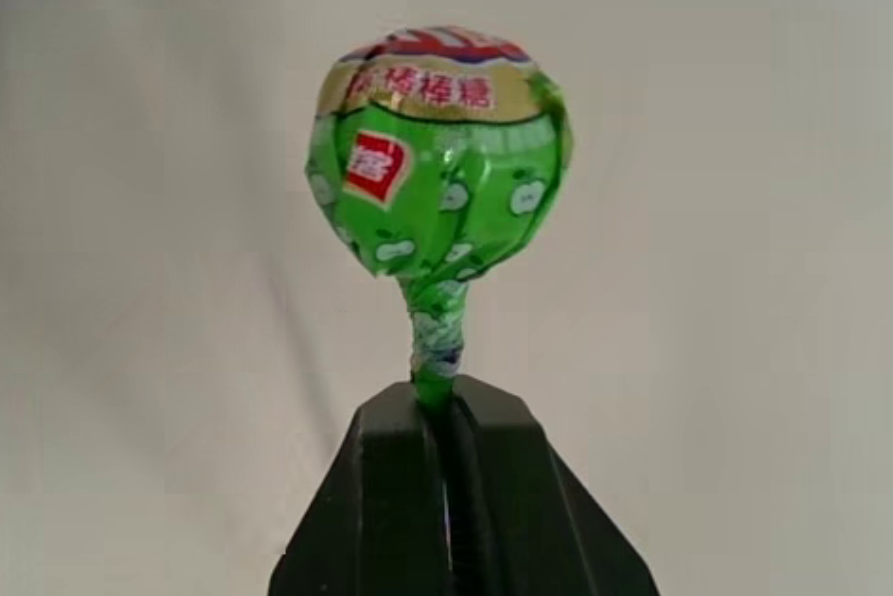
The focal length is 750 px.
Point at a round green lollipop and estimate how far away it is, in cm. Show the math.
Pixel: (437, 175)
Edge pixels: (314, 122), (525, 246)
Size in pixels = √((525 - 314)² + (246 - 122)²) = 245 px
Real size ≈ 2.8 cm
Depth = focal length · real size / size in pixels = 750 · 2.8 / 245 = 8.6 cm
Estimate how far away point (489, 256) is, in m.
0.086
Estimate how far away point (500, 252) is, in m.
0.086
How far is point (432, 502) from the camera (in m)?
0.070
